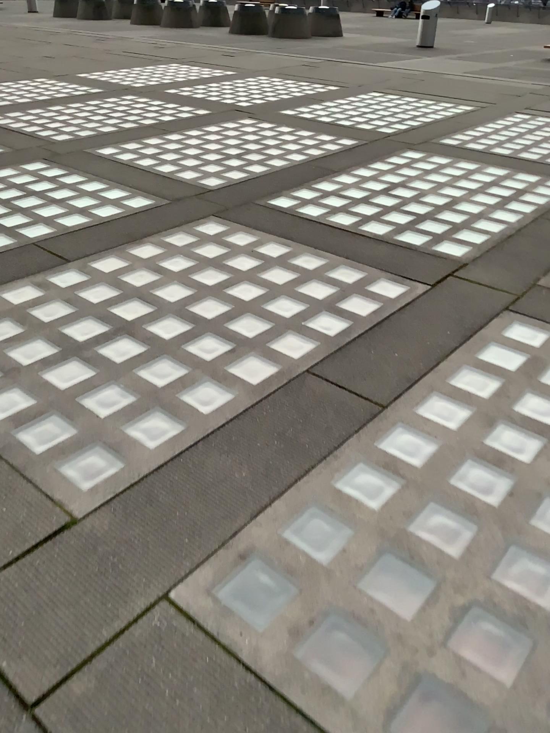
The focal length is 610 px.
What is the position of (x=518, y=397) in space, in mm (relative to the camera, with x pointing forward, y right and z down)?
(2424, 977, 158)

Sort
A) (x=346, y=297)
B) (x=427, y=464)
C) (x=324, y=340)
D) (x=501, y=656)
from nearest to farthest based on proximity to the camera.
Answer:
(x=501, y=656) < (x=427, y=464) < (x=324, y=340) < (x=346, y=297)

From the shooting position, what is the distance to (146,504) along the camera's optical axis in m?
1.90

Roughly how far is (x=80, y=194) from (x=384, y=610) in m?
3.91

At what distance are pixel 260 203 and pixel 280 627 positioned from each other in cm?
345

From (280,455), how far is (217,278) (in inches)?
60.1

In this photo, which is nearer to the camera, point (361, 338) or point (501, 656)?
point (501, 656)

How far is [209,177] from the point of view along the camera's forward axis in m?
4.98

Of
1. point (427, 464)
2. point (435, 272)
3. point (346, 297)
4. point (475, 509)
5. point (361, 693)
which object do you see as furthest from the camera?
point (435, 272)

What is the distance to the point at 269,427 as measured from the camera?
225 centimetres

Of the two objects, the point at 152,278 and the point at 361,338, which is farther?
the point at 152,278

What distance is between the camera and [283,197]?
4570mm

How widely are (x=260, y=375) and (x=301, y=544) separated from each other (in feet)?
2.94

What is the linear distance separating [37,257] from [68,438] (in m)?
1.78

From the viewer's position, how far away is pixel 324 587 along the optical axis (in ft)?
5.44

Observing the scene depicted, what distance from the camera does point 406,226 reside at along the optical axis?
13.5 ft

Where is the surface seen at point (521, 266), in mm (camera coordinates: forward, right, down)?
(3561, 1452, -542)

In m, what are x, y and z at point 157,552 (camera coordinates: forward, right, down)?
(1.73, -0.33, 0.55)

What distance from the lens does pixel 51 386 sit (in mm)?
2441

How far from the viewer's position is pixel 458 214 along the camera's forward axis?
4.34 metres

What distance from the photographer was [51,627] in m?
1.52

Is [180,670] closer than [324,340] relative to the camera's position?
Yes

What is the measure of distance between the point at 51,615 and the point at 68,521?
328 millimetres
